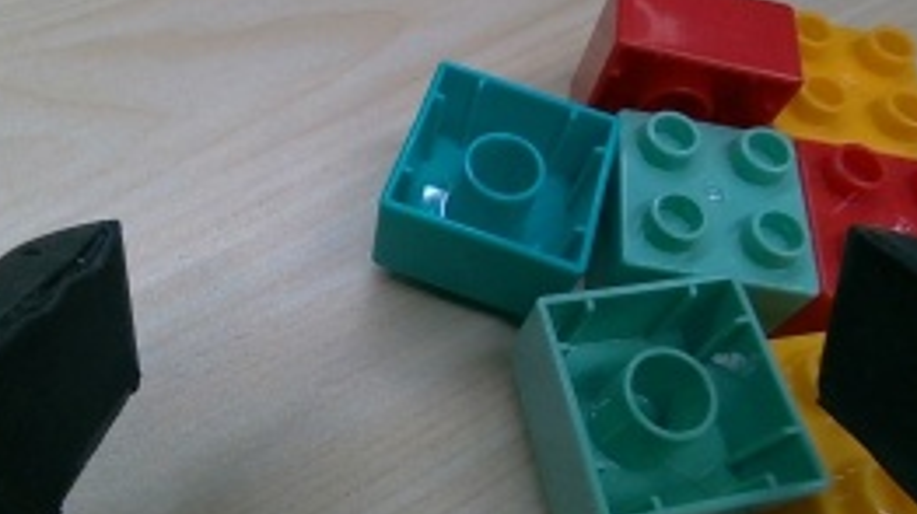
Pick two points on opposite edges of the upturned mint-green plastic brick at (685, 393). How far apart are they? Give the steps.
Real size ≈ 3.6 cm
Edge pixels: (530, 434), (773, 370)
Size in the image = √((773 - 530)² + (434 - 370)²) = 251 px
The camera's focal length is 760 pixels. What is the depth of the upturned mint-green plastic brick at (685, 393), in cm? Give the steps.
Distance from the camera = focal length × real size / size in the image = 760 × 3.6 / 251 = 10.9 cm
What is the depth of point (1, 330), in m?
0.067
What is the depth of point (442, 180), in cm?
13.0
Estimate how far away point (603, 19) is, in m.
0.137
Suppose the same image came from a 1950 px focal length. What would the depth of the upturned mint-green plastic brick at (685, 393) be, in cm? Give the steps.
Distance from the camera = focal length × real size / size in the image = 1950 × 3.6 / 251 = 28.0 cm
